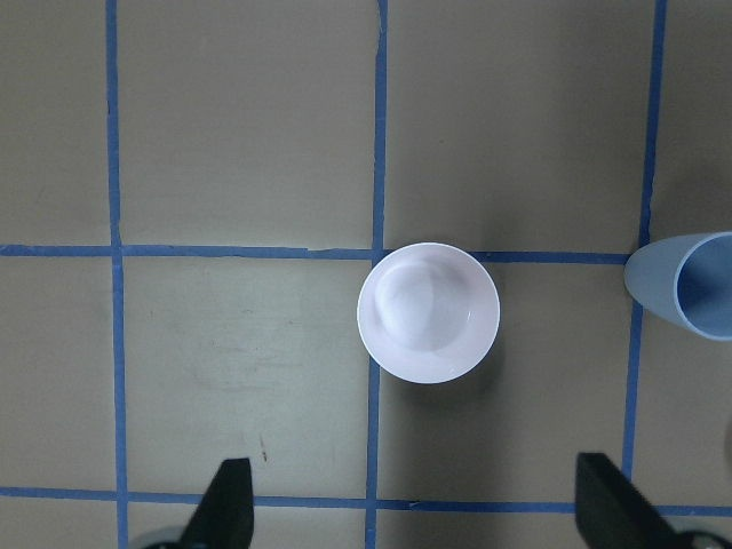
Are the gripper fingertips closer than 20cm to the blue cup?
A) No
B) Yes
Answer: A
